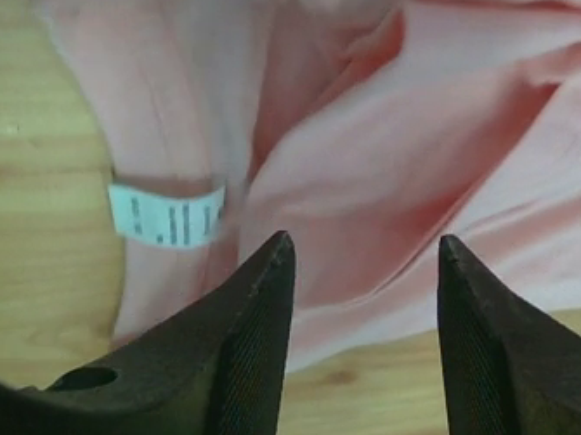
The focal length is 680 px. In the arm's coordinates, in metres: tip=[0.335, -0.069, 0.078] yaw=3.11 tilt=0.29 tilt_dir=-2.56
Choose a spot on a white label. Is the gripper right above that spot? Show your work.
White label: at (169, 217)
Spot straight below the gripper: (321, 116)
Offset right in the picture: about -0.048 m
Offset up in the picture: about -0.035 m
Picture right, in the arm's axes = (cos(yaw), sin(yaw)) = (cos(3.11), sin(3.11)) = (-1.000, 0.032)
Picture up, in the arm's axes = (-sin(yaw), cos(yaw)) = (-0.032, -1.000)
Move = offset right * picture right + offset up * picture up = -0.048 * (-1.000, 0.032) + (-0.035) * (-0.032, -1.000) = (0.049, 0.033) m
Target = tip + move = (0.335, -0.069) + (0.049, 0.033) = (0.384, -0.036) m
Distance to move = sqrt(0.049^2 + 0.033^2) = 0.059 m
Lined up (within 0.02 m)? 0.059 >= 0.02, so no
